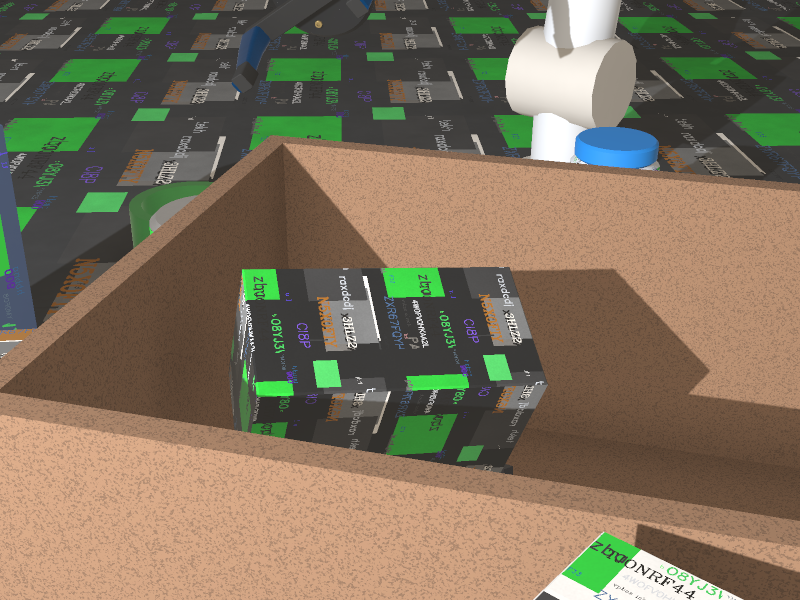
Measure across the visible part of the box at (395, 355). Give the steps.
Physical size ~ 13.9 cm
Edge pixels: (233, 335), (544, 375)
Size in pixels = sqrt((544 - 233)**2 + (375 - 335)**2) = 314 px
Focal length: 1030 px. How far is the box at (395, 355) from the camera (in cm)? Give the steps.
Distance = focal length * physical size / size in pixels = 1030 * 13.9 / 314 = 45.6 cm
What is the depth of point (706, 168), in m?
1.061
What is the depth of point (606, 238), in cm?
56.2
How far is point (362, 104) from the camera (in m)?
1.257
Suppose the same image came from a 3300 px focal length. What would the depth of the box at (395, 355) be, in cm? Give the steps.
Distance = focal length * physical size / size in pixels = 3300 * 13.9 / 314 = 146.1 cm
